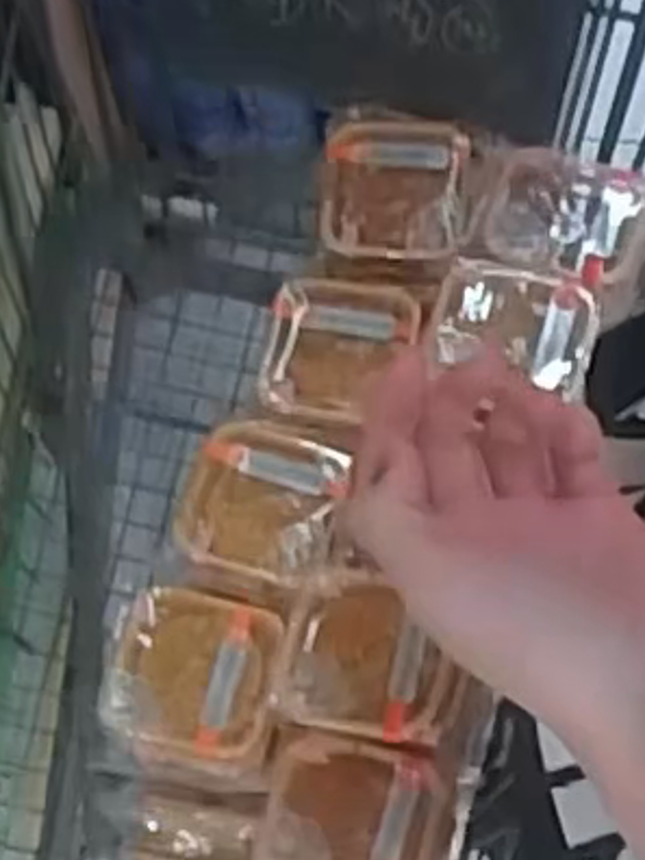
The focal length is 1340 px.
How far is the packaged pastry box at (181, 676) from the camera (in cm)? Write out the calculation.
Opposite edges: (191, 587), (191, 787)
Physical size: about 11.8 cm
Size in pixels = 787 - 587 = 200 px
Distance from the camera = focal length * physical size / size in pixels = 1340 * 11.8 / 200 = 79.1 cm
